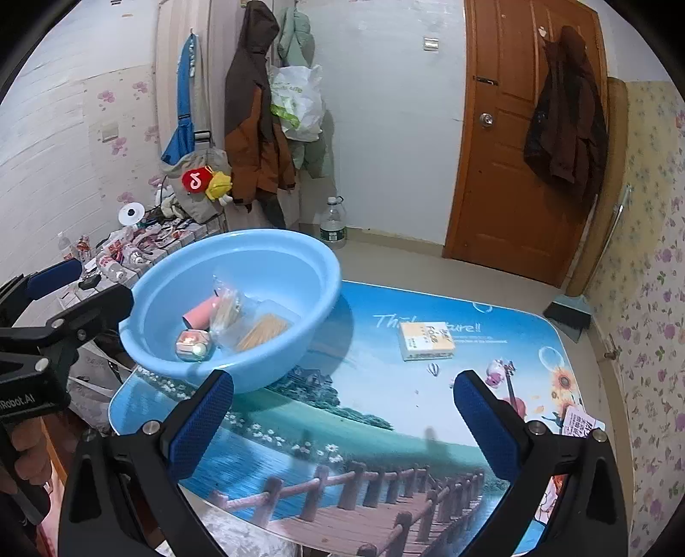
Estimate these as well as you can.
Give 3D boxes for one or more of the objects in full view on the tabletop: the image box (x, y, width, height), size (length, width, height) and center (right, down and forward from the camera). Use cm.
1. small yellow box: [398, 322, 57, 39]; [6.4, 4.4, 2.4]; [10.0, 7.7, 30.1] cm

